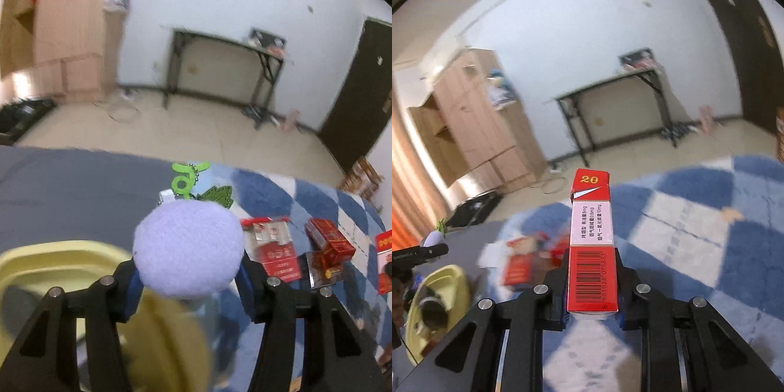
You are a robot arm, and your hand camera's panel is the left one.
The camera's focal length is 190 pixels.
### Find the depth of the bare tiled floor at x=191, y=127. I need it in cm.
135.9 centimeters

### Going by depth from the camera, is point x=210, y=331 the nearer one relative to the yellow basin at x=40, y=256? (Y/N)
N

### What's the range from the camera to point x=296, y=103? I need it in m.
1.762 meters

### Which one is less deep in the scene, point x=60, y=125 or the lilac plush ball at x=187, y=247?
The lilac plush ball at x=187, y=247

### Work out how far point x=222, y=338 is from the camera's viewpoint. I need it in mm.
167 millimeters

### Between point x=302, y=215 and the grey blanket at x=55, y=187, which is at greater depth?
Point x=302, y=215

